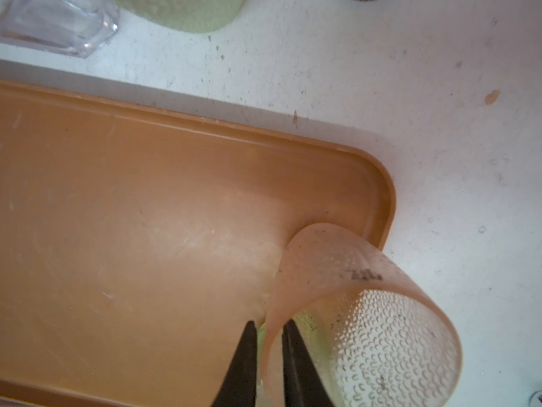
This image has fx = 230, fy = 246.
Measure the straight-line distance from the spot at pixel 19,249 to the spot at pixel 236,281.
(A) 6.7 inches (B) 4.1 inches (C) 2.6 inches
(A) 6.7 inches

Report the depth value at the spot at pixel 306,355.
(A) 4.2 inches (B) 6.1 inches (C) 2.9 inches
(C) 2.9 inches

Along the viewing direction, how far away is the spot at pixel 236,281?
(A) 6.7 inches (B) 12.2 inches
(A) 6.7 inches

